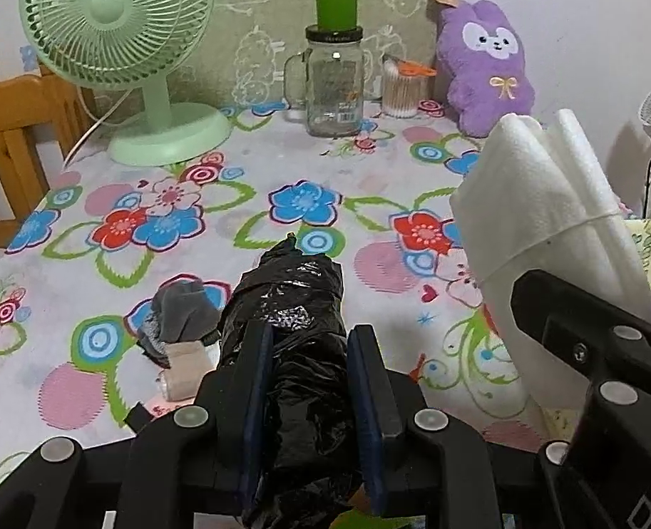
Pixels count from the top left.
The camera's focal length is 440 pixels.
From the lens, the grey sock at pixel x=180, y=311 is about 0.269 m away.
Of the purple plush rabbit at pixel x=490, y=65 and the black plastic-bag roll at pixel x=294, y=343, the more distant from the viewpoint is the purple plush rabbit.
The green fan at pixel x=120, y=8 appears at a camera distance of 0.335 m.
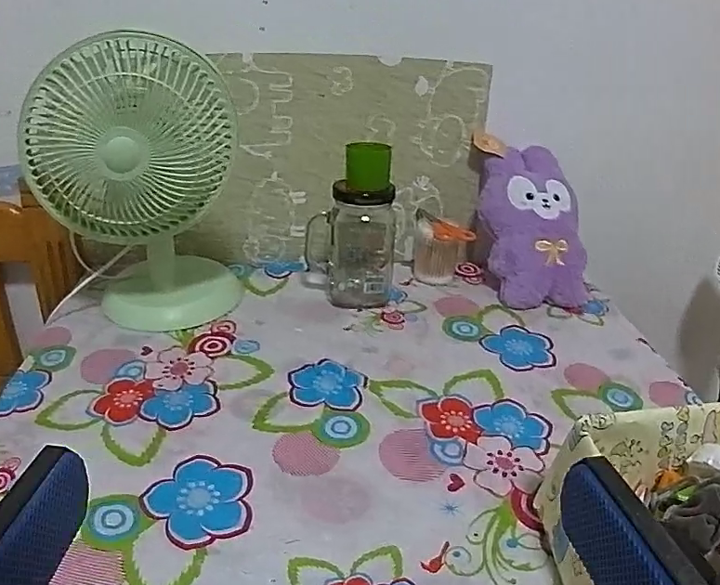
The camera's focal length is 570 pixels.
From the lens, the counter at pixel x=223, y=532 is about 0.365 m away.
Of pixel x=384, y=91 and pixel x=508, y=471, the more distant from the viewpoint is pixel x=384, y=91.
Pixel x=390, y=242 appears at a camera distance of 0.656 m.
